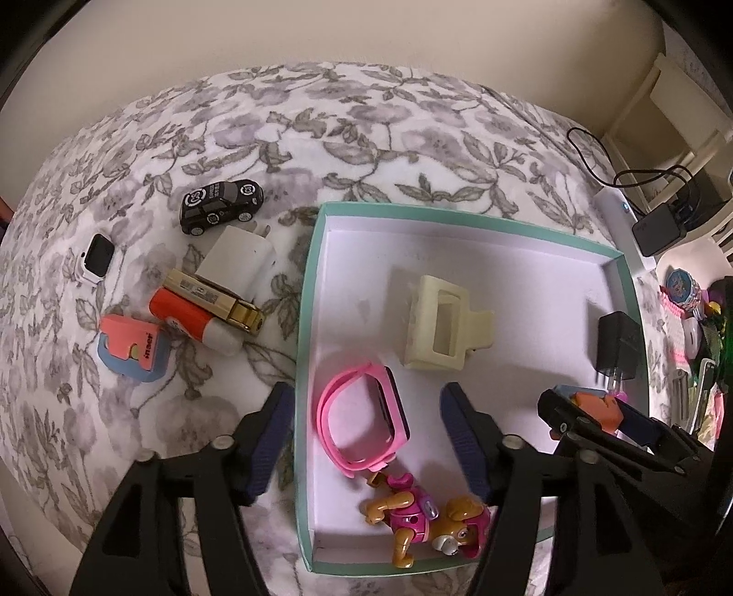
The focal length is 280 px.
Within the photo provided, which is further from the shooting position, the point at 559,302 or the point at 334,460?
the point at 559,302

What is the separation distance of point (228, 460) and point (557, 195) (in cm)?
35.1

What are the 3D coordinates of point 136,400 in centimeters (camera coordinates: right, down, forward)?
(-17.3, 6.4, 15.3)

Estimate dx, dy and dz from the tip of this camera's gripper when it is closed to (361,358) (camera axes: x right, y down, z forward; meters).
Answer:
(-0.002, -0.008, 0.043)

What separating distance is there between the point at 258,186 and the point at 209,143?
0.382ft

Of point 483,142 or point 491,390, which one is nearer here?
point 491,390

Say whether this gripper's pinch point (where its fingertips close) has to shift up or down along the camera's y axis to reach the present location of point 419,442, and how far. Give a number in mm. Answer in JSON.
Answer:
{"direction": "down", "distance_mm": 44}

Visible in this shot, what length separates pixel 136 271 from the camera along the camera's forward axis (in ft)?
0.60

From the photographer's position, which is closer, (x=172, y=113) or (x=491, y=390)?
(x=491, y=390)

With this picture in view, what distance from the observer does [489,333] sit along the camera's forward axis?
0.15 meters

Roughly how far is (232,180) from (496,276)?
237 mm

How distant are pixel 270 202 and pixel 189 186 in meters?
0.10

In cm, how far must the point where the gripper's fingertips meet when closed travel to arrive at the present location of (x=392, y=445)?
4.1

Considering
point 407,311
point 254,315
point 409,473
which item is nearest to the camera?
point 409,473

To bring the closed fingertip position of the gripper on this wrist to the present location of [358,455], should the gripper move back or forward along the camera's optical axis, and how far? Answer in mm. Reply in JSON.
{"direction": "forward", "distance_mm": 26}

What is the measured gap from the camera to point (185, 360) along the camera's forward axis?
6.58 inches

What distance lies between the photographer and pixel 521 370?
0.18 meters

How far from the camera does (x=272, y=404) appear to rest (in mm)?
94

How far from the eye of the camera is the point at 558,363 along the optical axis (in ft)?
0.59

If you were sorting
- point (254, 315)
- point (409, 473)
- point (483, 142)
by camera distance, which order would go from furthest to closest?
point (483, 142)
point (254, 315)
point (409, 473)

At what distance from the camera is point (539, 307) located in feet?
0.63

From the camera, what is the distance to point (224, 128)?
23.5 centimetres

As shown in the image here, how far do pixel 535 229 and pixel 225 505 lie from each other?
0.792 ft

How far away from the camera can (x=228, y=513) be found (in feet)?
0.15

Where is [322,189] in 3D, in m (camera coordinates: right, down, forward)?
(-0.035, -0.103, 0.213)

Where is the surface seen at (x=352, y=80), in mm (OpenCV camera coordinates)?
(-17, -307, 273)

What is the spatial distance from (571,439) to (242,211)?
246mm
